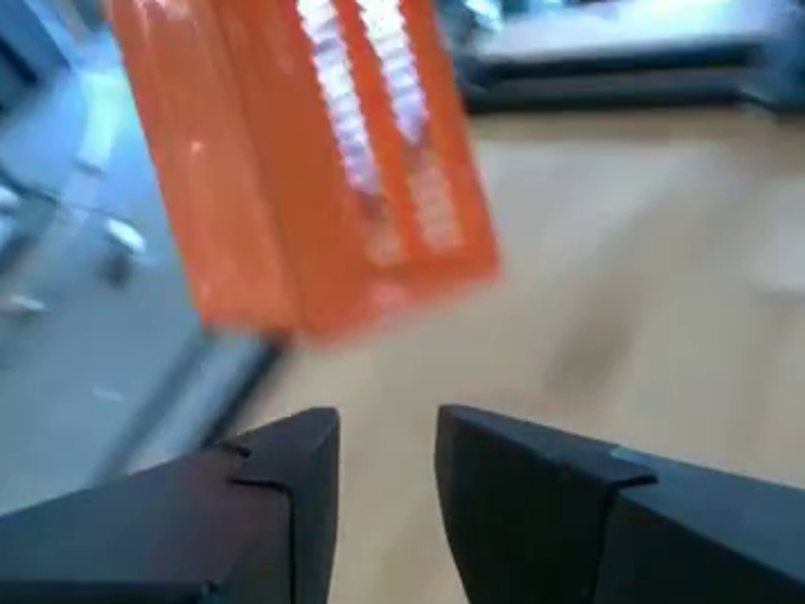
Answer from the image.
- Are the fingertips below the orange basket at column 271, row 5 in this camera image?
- Yes.
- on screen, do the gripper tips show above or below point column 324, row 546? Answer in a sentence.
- The gripper tips appear above point column 324, row 546 in the photo.
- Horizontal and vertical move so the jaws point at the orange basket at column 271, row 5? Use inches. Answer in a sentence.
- Adjust 1.0 inches to the left and 2.8 inches up.
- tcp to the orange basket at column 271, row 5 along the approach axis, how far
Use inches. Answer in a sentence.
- It's 6.4 inches.
